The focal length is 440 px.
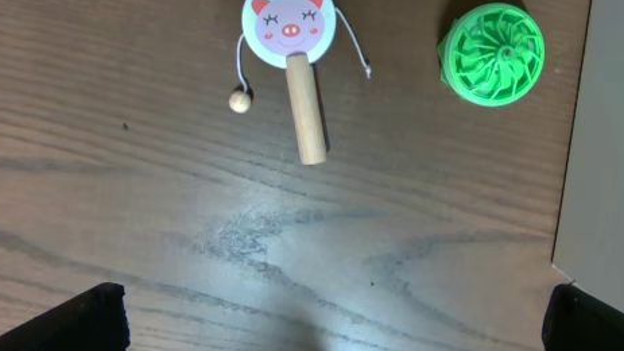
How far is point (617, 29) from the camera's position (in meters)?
0.21

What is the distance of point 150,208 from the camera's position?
262mm

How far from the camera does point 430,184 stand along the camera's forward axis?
0.26 metres

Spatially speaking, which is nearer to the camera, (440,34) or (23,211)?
(440,34)

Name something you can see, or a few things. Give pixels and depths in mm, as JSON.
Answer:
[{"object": "pig-face rattle drum", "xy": [289, 24], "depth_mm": 227}]

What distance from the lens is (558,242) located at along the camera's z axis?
0.26 meters

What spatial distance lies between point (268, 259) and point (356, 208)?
2.42 inches

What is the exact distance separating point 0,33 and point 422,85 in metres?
0.23

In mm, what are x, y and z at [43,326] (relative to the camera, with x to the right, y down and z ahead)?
(-45, 25, 75)

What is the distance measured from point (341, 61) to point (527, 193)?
0.14 metres

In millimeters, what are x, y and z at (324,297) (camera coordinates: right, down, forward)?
(8, 75, 274)

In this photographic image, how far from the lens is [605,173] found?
0.721 feet

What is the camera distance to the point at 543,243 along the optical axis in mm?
265

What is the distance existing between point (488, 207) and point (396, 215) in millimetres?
55

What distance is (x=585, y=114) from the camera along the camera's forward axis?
0.24 meters

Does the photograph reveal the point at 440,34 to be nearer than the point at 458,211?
Yes

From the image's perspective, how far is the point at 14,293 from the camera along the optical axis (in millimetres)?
276
